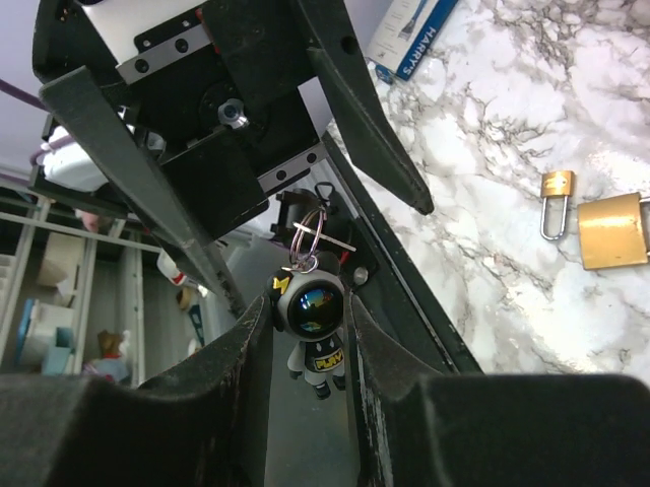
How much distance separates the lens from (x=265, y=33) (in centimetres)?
18.3

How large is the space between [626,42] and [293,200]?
0.421 metres

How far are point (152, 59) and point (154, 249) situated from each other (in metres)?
2.804

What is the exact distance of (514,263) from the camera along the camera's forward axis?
0.443 metres

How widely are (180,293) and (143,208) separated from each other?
9.665ft

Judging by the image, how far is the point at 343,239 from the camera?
0.655 m

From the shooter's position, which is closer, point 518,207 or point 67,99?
point 67,99

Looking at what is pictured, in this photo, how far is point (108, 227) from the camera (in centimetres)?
261.7

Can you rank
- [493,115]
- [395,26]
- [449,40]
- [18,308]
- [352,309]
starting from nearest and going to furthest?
[352,309]
[493,115]
[449,40]
[395,26]
[18,308]

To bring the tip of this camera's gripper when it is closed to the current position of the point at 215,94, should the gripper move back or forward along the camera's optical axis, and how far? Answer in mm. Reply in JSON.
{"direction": "forward", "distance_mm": 48}

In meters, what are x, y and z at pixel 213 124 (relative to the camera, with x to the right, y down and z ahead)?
(-0.058, -0.062, 0.203)

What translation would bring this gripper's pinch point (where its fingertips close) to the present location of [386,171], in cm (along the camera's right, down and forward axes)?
(3.3, -5.3, 3.3)

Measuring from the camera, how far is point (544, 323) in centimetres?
40.4

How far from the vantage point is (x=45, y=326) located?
79.75 inches

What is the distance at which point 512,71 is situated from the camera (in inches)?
19.60

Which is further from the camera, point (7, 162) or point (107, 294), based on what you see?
point (107, 294)

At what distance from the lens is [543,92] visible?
0.459m

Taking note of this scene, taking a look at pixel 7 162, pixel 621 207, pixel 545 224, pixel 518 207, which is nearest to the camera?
pixel 621 207

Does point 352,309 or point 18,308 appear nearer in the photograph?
point 352,309

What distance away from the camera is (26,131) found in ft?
2.222

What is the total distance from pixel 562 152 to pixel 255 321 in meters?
0.436

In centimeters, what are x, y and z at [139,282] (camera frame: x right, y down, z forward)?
(-119.7, 23.5, 252.6)

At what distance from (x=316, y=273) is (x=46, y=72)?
0.185 metres

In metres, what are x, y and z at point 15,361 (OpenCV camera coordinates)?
(-1.538, 0.573, 1.942)

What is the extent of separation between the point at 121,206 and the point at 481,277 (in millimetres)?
459

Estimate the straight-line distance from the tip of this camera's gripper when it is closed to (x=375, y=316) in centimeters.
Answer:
45.3

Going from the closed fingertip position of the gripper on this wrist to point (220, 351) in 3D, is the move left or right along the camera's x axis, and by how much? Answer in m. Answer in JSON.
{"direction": "left", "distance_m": 0.017}
